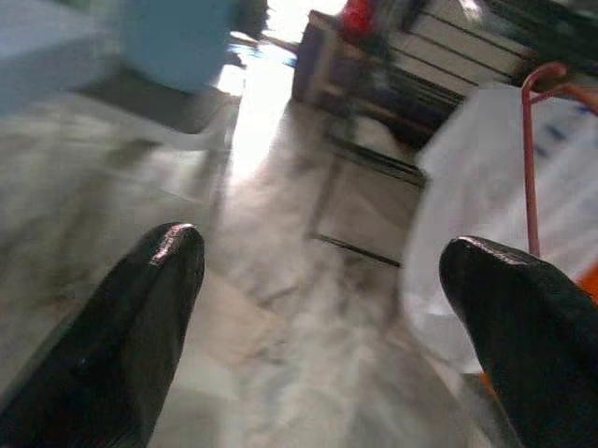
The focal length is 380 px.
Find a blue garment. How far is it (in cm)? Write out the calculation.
Location: (173, 39)
Edge pixels: (121, 46), (225, 46)
Size in the image = 225 - 121 = 104 px
Real size ≈ 25.2 cm
Distance = focal length · real size / size in the image = 380 · 25.2 / 104 = 92.1 cm
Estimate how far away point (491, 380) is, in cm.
8.4
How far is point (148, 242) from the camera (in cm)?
8.3
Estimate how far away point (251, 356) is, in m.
0.955
